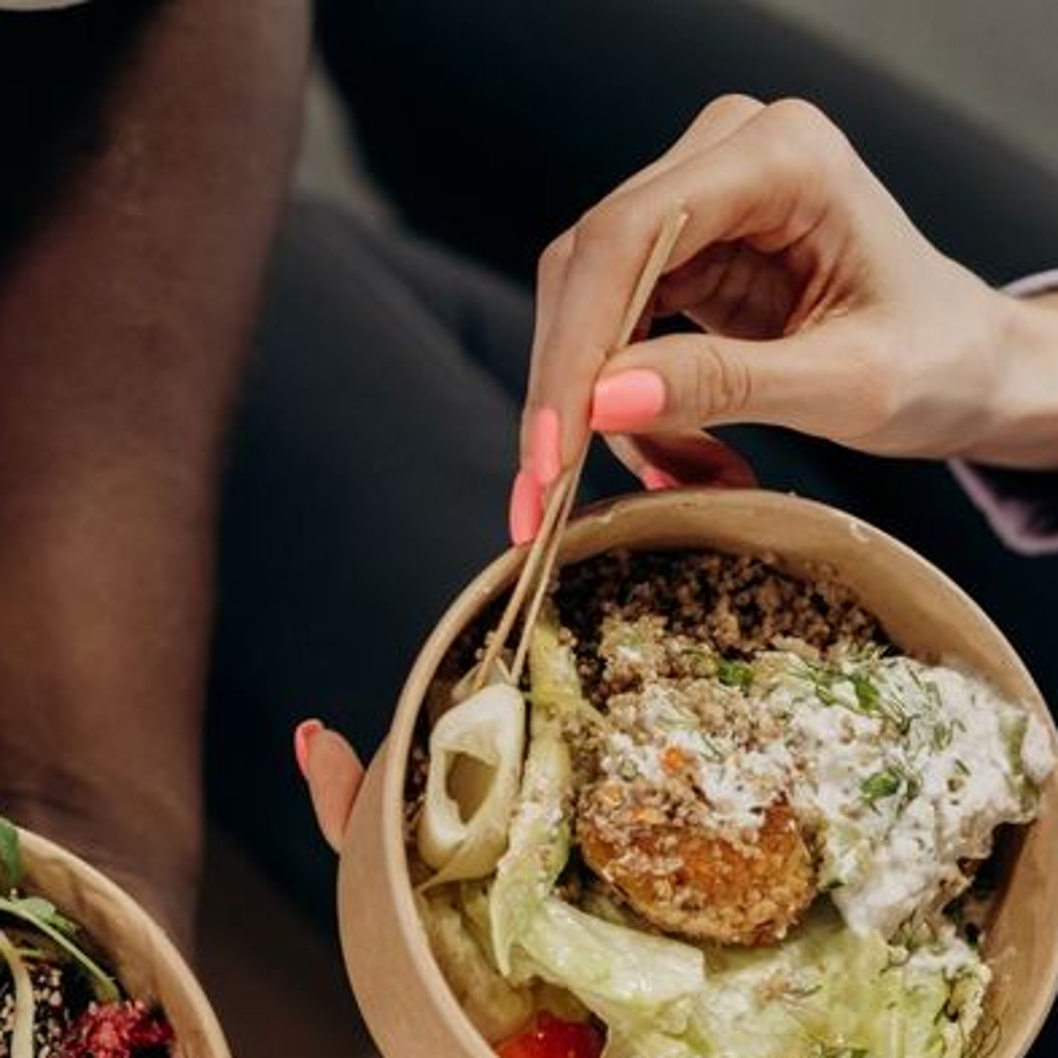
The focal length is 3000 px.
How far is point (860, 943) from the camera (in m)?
0.620
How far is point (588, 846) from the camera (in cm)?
61.4
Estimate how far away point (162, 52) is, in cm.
81.6
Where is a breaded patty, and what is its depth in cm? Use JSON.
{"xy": [698, 865], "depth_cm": 60.7}
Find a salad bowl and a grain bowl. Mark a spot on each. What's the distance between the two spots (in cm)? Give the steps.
Salad bowl: at (130, 975), depth ~ 67.8 cm
Grain bowl: at (717, 854), depth ~ 60.6 cm
Difference across the image ~ 12.3 cm
Depth difference = 67.8 - 60.6 = 7.2 cm
Total distance = sqrt(difference across the image**2 + depth difference**2) = sqrt(12.3**2 + 7.2**2) = 14.3 cm
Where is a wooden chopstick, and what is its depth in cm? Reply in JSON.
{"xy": [569, 483], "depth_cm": 60.9}
